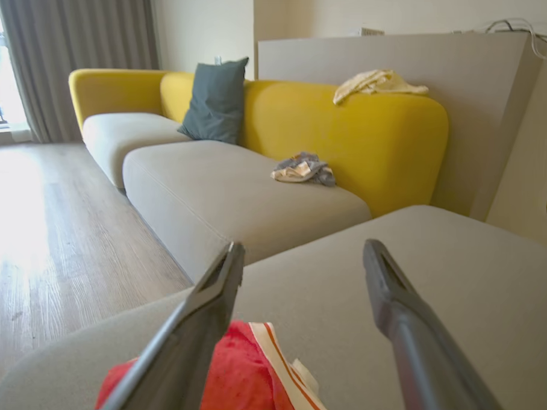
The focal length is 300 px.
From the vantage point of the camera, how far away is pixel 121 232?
1.389m

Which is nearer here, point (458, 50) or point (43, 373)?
point (43, 373)

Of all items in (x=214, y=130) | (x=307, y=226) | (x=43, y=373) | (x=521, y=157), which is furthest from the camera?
(x=214, y=130)

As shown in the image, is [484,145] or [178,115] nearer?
[484,145]

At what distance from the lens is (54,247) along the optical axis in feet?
4.194

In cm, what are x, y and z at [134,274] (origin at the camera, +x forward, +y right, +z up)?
(112.6, -50.3, -25.4)

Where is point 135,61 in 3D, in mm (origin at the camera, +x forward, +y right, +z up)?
(2850, -1278, 1343)

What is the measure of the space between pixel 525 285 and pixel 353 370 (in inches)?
15.75

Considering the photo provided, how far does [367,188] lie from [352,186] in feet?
0.196

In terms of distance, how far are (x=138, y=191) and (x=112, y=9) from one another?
2.250 meters

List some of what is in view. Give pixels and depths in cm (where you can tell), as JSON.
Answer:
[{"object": "crumpled cloth", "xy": [301, 168], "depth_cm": 95.6}, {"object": "seat", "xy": [457, 298], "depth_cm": 49.0}, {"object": "yellow-backed sofa", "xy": [338, 135], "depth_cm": 99.0}, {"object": "clothing", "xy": [240, 377]}]

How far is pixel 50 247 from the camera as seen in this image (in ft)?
4.195

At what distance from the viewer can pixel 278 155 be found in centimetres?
127.0

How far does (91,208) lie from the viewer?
1596mm

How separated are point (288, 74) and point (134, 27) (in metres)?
2.044

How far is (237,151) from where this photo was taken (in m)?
1.289

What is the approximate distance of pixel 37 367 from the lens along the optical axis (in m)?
0.424

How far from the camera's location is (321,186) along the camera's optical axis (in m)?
0.951
